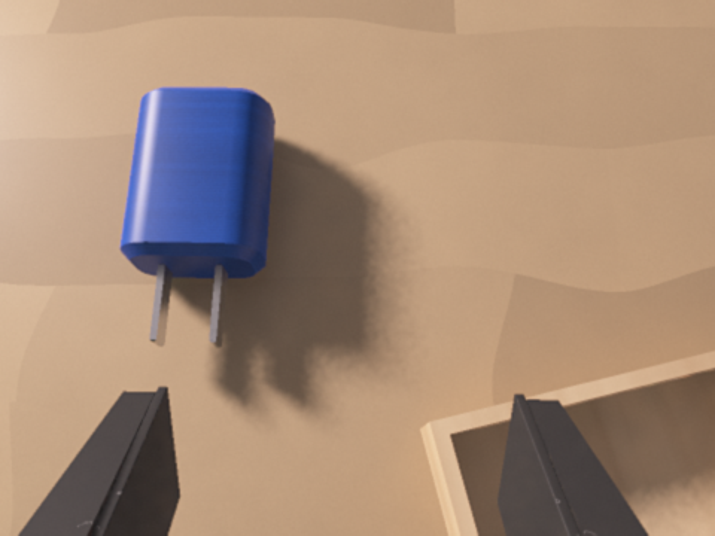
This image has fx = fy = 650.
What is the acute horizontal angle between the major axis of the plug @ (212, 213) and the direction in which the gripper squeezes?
90°
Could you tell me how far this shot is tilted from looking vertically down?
18°
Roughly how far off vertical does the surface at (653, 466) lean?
90°
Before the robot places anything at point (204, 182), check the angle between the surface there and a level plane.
0°
